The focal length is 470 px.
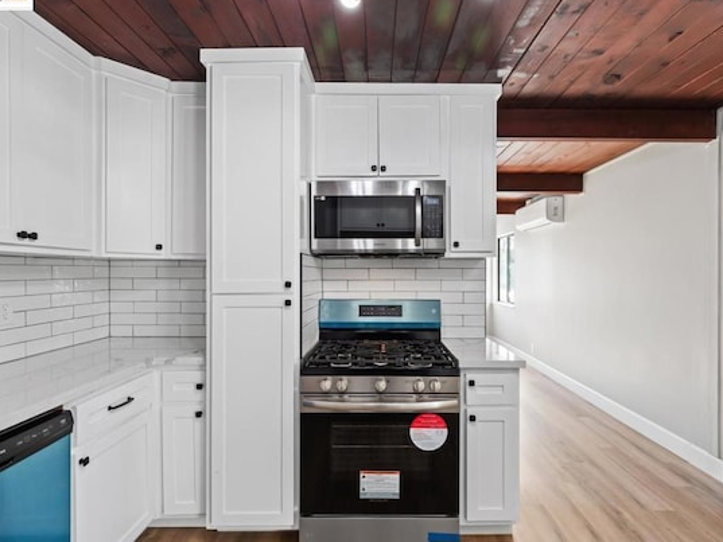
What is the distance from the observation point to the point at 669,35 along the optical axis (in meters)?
2.07

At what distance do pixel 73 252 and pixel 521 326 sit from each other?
6.18m

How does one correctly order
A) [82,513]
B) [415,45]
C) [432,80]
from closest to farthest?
[82,513], [415,45], [432,80]

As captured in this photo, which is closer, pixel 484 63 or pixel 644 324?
pixel 484 63

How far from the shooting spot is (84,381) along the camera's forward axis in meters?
1.89

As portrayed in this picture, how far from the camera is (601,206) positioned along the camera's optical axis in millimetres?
4679

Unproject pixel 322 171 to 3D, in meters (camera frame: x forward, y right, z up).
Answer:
(2.69, -0.22, 0.57)

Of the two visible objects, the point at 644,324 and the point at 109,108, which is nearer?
the point at 109,108

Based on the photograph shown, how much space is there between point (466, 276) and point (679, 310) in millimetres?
1855

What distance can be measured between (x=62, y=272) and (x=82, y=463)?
1.14 meters

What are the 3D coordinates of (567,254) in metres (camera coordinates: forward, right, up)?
(5.45, 2.44, 0.19)

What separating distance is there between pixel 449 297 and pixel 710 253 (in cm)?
188

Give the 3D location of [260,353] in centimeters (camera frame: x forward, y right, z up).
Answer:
(229, -49, -40)

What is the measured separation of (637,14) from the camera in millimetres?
1912

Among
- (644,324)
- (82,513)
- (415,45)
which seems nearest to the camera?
(82,513)

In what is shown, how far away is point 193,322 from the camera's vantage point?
9.50ft

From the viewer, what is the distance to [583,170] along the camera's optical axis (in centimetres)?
487

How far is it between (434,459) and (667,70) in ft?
7.72

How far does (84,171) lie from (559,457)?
3510mm

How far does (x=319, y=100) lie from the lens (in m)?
2.69

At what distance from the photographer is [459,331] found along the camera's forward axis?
2.94 metres

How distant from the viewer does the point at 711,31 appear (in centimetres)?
202
